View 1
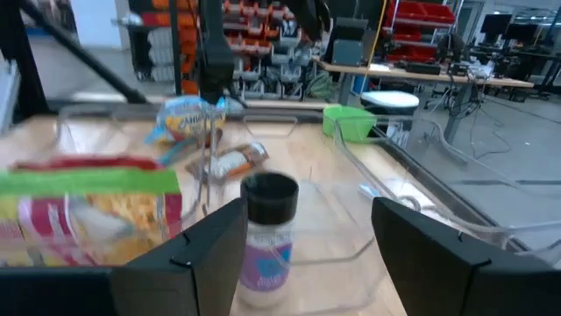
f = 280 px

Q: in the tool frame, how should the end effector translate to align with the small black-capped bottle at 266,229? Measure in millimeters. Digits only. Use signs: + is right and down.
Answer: -22, +63
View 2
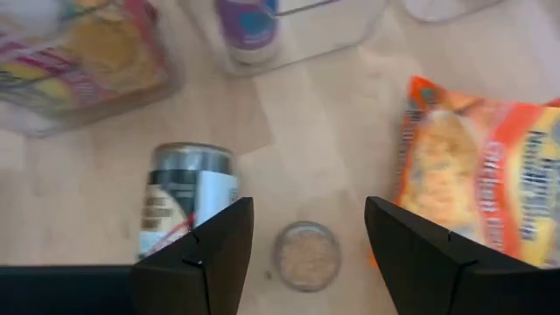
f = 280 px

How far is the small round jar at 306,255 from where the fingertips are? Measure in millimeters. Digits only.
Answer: 106
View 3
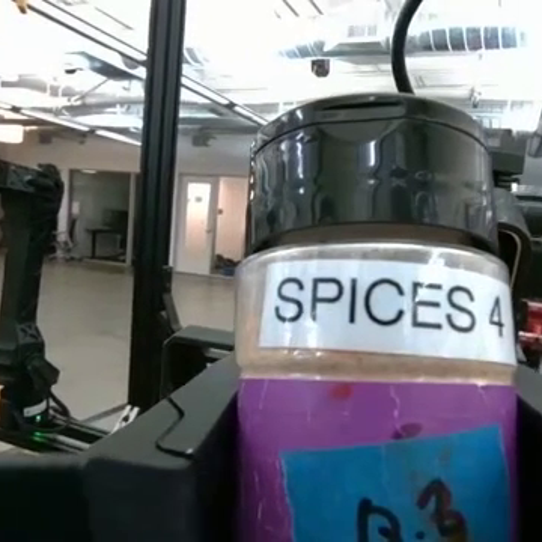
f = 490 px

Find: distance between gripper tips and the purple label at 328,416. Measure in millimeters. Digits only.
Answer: 49
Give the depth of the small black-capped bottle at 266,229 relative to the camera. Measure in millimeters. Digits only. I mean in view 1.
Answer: 203
